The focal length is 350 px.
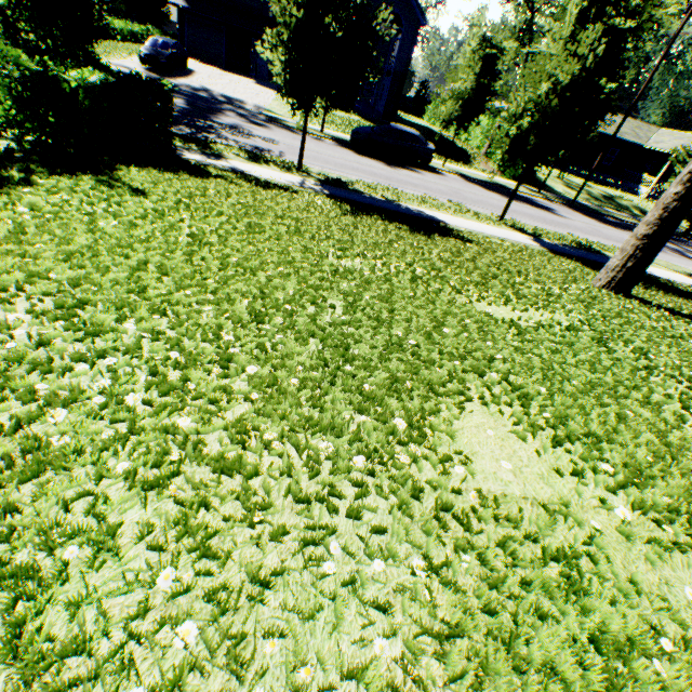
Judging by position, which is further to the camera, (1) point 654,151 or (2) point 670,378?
(1) point 654,151

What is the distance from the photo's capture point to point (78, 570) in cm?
142

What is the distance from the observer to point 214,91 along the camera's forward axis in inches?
923

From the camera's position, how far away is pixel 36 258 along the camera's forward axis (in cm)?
329

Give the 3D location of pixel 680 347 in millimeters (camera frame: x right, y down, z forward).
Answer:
(5660, 27, 5852)

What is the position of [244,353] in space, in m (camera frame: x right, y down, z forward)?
(-0.86, 0.06, 2.93)

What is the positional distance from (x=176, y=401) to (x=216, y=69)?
120ft

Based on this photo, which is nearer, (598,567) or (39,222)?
(598,567)

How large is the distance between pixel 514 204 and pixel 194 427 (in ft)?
67.4

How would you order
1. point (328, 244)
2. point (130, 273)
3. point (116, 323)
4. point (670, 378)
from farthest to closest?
1. point (328, 244)
2. point (670, 378)
3. point (130, 273)
4. point (116, 323)

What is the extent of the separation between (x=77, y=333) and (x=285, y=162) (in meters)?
12.1

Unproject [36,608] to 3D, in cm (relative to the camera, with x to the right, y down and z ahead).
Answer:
(-113, 96, 126)

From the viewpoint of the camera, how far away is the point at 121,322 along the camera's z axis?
2.79 meters

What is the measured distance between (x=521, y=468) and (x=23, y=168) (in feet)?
26.6

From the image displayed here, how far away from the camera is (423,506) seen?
6.82ft

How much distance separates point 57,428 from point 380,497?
180 cm

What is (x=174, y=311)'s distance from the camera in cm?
307

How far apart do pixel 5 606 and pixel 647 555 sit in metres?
3.22

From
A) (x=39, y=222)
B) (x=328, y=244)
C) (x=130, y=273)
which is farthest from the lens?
(x=328, y=244)

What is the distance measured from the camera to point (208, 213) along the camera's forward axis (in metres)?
5.87

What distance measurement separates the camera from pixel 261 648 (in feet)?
4.50

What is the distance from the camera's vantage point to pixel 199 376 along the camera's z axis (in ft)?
8.10

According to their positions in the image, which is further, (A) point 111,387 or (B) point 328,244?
(B) point 328,244
